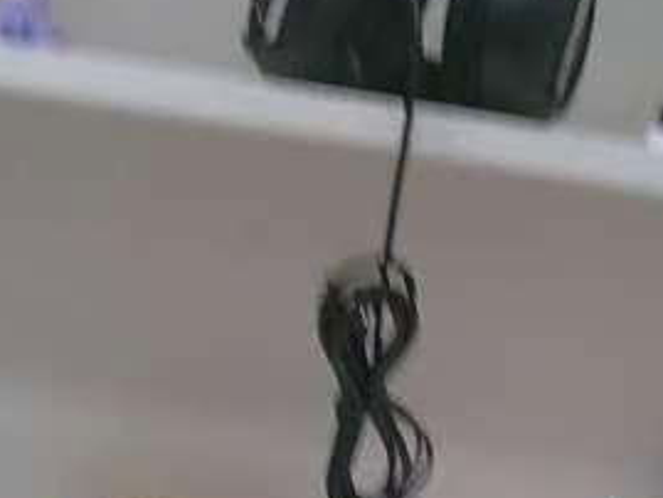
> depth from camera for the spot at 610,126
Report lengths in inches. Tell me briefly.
Close to 25.0 inches.
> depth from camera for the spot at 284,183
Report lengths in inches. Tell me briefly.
Close to 25.1 inches.
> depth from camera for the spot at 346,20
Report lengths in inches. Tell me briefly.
Close to 16.3 inches.
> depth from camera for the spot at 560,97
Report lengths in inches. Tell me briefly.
Close to 17.6 inches.
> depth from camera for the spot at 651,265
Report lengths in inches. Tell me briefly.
Close to 25.3 inches.
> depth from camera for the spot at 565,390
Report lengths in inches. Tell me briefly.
Close to 25.6 inches.
